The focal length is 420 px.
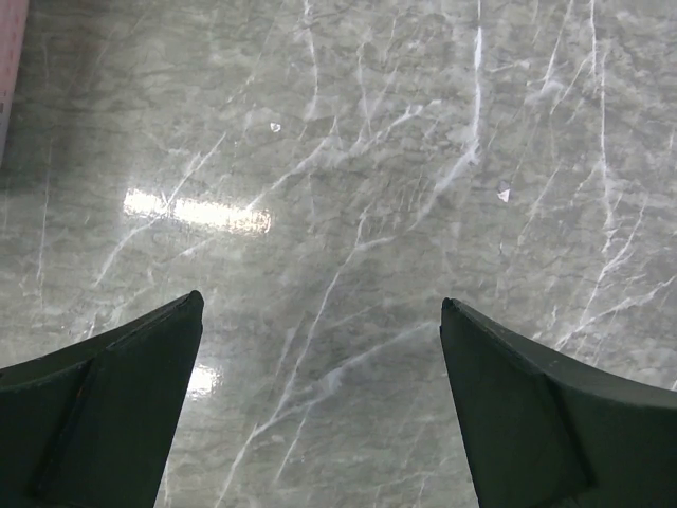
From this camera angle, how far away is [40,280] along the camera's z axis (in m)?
0.262

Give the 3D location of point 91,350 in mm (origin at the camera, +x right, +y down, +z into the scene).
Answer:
(-55, 21, 92)

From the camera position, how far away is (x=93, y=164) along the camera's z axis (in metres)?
0.267

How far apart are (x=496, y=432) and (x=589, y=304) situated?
0.279 metres

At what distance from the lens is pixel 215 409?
0.917 ft

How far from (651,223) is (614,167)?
5.6 cm

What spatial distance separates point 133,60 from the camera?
0.886 ft

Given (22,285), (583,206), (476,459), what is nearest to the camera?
(476,459)

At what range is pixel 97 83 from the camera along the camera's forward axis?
0.267m

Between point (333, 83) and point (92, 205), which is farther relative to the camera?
point (333, 83)

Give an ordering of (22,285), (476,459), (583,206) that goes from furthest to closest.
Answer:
(583,206) → (22,285) → (476,459)

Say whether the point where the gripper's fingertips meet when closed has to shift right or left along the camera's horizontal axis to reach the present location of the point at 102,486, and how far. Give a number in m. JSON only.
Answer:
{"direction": "left", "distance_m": 0.045}

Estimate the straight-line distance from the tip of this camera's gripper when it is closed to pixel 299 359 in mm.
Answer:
151

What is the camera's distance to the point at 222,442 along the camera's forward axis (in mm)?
280

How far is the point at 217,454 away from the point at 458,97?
30.7 cm

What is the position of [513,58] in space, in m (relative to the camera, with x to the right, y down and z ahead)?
(0.135, -0.151, 0.314)

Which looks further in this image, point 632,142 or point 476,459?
point 632,142

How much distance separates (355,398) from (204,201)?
17.3 cm

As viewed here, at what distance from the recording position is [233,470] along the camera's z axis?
282 mm

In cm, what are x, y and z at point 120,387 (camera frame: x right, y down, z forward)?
(-5.0, 3.0, 9.4)

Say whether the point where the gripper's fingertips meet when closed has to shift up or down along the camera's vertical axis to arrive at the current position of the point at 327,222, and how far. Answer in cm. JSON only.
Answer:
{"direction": "up", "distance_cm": 4.1}

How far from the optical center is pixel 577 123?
0.322 meters

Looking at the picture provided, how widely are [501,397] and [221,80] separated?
266 mm

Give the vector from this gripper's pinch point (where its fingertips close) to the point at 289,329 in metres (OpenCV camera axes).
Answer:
(-0.027, 0.033, 0.138)

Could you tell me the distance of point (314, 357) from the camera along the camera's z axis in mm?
290

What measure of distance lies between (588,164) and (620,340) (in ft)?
0.470

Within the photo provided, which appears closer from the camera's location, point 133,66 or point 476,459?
point 476,459
